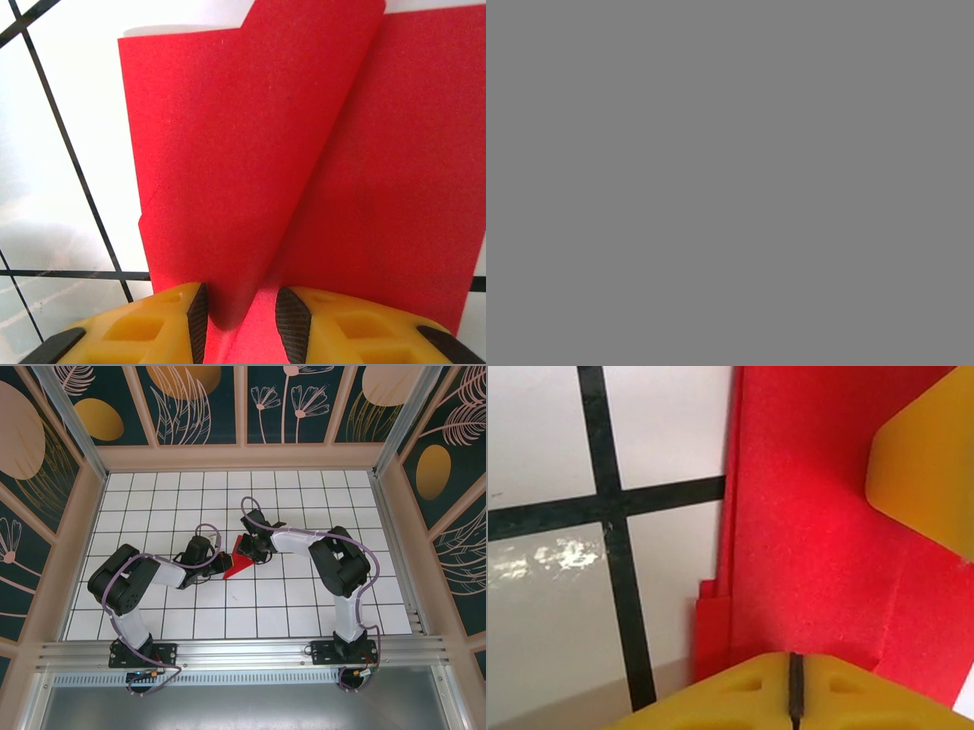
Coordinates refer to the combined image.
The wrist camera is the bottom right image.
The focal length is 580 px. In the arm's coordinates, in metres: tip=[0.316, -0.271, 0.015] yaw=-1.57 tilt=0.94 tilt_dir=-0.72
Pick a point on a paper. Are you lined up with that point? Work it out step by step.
Paper: pixel (821, 456)
Spot straight below the gripper: (767, 678)
Error right in the image ~ 0.009 m
Error up in the image ~ 0.039 m
Image right, in the arm's axes = (cos(yaw), sin(yaw)) = (cos(-1.57), sin(-1.57)) = (0.001, -1.000)
Image up, in the arm's axes = (-sin(yaw), cos(yaw)) = (1.000, 0.001)
Move = error right * image right + error up * image up = 0.009 * (0.001, -1.000) + 0.039 * (1.000, 0.001) = (0.039, -0.009) m
Goal = tip + move = (0.316, -0.271) + (0.039, -0.009) = (0.355, -0.280) m
Length of the move = sqrt(0.039**2 + (-0.009)**2) = 0.040 m
Lined up (within 0.02 m)? 0.040 >= 0.02, so no
